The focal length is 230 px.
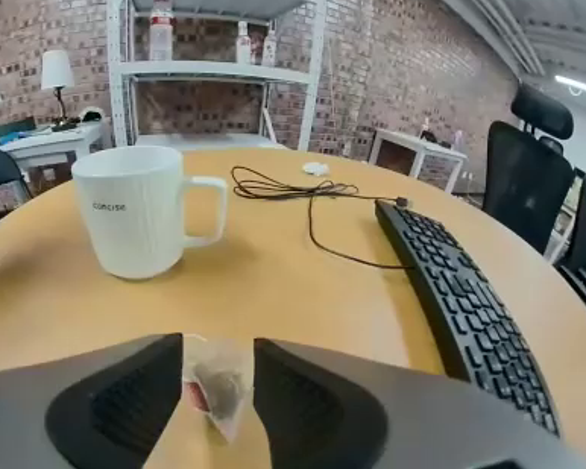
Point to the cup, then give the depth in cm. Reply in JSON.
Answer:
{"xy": [135, 214], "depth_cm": 12.7}

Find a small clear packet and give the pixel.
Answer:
(216, 393)

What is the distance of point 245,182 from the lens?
0.377 m

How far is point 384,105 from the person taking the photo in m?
1.940

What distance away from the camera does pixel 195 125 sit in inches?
53.75

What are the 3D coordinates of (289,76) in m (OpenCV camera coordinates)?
(0.018, -0.715, 0.938)

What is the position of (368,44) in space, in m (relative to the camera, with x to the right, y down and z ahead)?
(0.693, -1.481, 1.565)

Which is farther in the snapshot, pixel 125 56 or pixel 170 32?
pixel 125 56

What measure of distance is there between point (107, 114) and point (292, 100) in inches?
52.13

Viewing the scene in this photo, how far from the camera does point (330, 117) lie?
70.37 inches

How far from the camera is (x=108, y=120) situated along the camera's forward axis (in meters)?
0.955

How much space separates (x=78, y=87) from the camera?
87.4 centimetres

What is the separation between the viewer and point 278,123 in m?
1.634

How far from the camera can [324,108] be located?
5.653 feet

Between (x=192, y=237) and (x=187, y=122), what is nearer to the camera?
(x=192, y=237)

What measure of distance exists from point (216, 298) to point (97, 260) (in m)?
0.122

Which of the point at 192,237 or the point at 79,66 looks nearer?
the point at 192,237

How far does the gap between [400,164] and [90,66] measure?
2812mm

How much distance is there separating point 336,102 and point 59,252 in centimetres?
200.4
